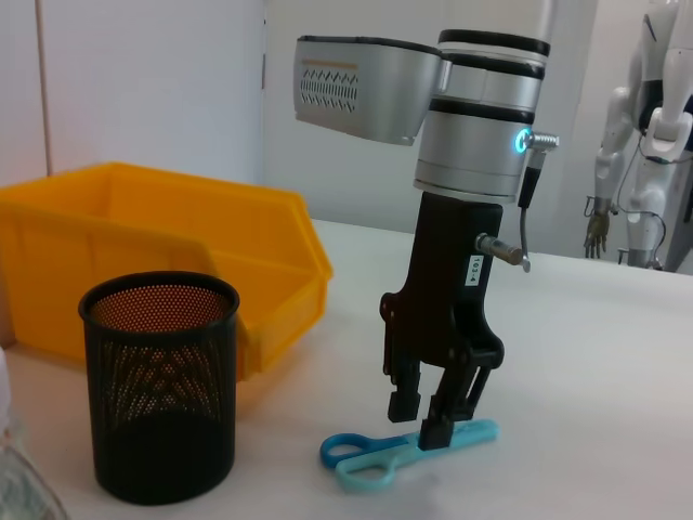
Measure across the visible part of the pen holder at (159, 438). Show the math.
True size ≈ 7.4 cm
Edge pixels: (89, 388), (234, 388)
Size in pixels = 234 - 89 = 145 px
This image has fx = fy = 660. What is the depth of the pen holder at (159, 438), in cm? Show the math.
Depth = focal length × true size / size in pixels = 660 × 7.4 / 145 = 33.7 cm
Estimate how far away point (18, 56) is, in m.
0.472
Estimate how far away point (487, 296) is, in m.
0.656
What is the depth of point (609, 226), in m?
2.130
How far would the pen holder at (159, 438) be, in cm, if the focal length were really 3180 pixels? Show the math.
Depth = focal length × true size / size in pixels = 3180 × 7.4 / 145 = 162.3 cm
